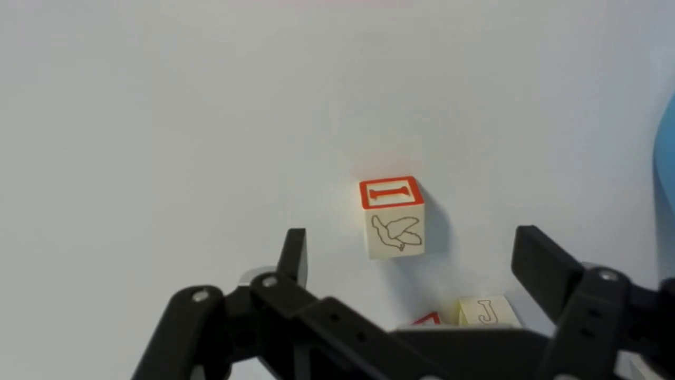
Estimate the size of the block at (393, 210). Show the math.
True size ≈ 4.0 cm
Edges: (390, 178), (398, 256)
Size in the image = √((398 - 390)² + (256 - 178)²) = 78 px
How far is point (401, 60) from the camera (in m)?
0.175
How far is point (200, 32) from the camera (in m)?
0.166
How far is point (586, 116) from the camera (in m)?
0.191
